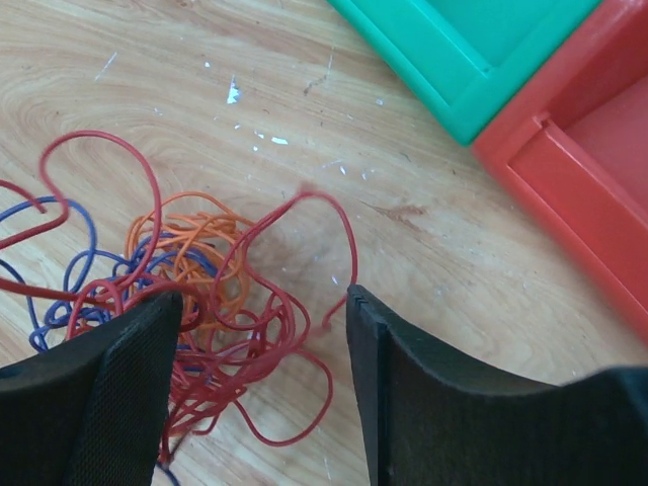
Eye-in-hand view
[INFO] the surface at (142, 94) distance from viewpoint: 25.0 cm.
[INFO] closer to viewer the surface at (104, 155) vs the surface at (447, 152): The surface at (447, 152).
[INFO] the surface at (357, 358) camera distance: 12.2 cm.
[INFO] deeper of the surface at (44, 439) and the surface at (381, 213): The surface at (381, 213).
